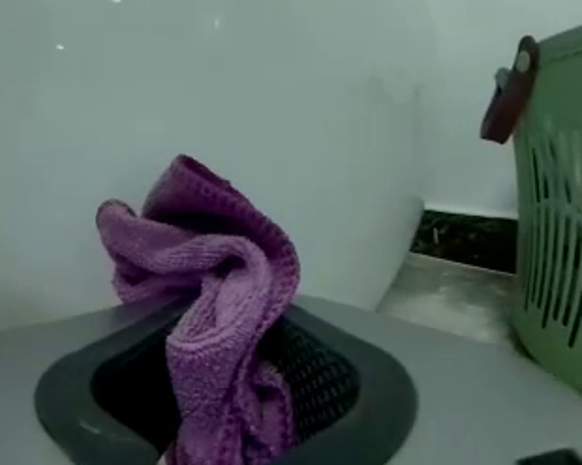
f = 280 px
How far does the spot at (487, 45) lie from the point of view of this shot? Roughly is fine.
421 mm.
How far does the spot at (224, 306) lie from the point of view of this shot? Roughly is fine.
87 mm.
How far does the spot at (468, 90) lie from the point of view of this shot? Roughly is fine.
477 mm.
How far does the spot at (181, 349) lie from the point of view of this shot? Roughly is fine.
80 mm.
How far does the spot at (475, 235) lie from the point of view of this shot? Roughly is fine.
521 mm.
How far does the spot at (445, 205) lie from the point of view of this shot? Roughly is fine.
565 mm.
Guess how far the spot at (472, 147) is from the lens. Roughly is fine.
503 mm.
